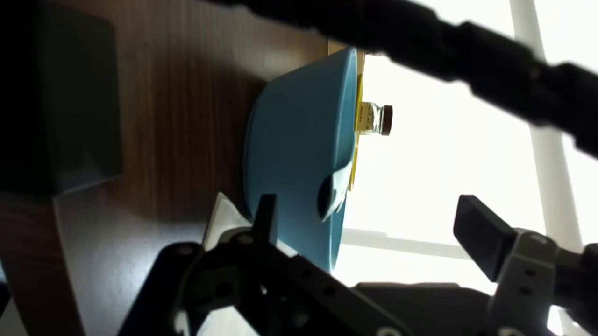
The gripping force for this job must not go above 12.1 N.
### What's the camera's distance to pixel (514,269)?
About 3.6 inches

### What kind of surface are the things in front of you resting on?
They are on a dark brown surface with a wood-like grain.

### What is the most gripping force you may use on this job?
12.1 N

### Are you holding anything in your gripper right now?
No, the gripper's jaws are apart with nothing held between them.

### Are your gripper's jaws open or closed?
Open

